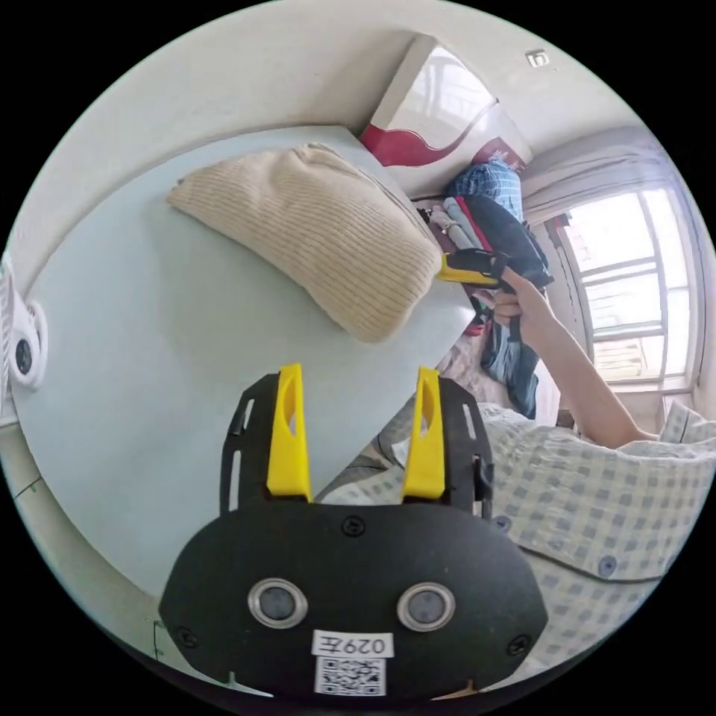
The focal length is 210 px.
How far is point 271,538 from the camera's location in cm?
4.1

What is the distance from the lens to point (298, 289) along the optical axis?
24.3cm

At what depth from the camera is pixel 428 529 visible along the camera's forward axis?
0.04 metres

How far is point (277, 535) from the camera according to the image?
4.2 cm

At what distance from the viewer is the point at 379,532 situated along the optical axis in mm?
45

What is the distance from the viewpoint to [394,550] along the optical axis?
1.60 inches

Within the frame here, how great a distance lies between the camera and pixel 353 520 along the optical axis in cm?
4.8

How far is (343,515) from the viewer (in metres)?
0.05
